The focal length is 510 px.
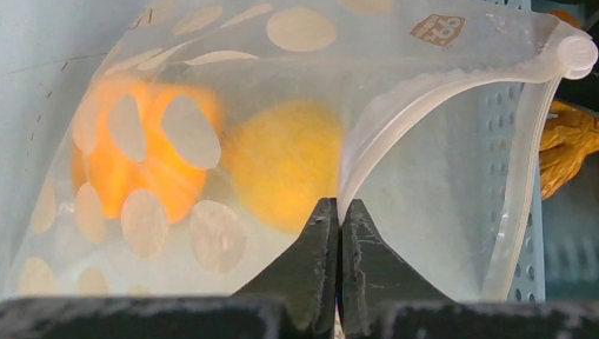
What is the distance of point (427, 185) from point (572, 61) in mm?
159

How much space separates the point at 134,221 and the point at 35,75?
0.126 m

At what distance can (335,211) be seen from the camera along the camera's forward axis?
0.133 metres

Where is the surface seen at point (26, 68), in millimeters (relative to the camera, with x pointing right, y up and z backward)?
(-163, 61, -316)

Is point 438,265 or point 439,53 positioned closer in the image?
point 439,53

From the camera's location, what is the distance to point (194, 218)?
23.8 centimetres

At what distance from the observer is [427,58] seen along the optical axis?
204 millimetres

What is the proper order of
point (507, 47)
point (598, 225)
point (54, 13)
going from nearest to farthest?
point (507, 47), point (54, 13), point (598, 225)

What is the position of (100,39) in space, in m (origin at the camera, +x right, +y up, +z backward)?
(-0.122, 0.081, -0.322)

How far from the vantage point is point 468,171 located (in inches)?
13.51

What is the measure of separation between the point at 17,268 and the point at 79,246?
0.148 ft

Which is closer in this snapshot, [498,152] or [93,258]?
[93,258]

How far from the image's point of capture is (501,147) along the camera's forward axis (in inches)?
12.90

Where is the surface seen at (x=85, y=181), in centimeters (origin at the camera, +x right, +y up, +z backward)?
(-11.3, -0.6, -28.2)

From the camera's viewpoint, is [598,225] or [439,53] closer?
[439,53]

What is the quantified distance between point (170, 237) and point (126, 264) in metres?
0.039

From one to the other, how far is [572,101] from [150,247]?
0.248 meters

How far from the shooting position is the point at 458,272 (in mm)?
338

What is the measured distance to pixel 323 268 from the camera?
0.307 ft

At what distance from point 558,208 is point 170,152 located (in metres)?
0.267

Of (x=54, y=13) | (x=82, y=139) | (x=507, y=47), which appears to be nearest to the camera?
(x=507, y=47)

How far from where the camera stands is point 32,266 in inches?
12.03

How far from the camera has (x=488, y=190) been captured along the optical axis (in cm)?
34.3
